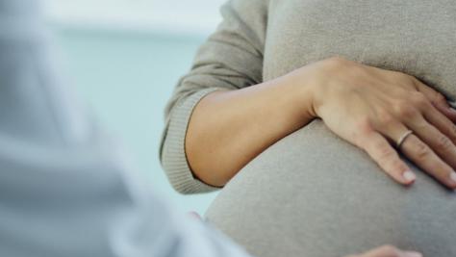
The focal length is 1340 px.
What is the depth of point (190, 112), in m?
1.119
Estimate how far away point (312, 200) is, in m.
0.965
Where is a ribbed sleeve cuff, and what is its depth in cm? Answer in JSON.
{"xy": [178, 146], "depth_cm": 112.9}
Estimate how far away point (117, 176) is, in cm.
71.7
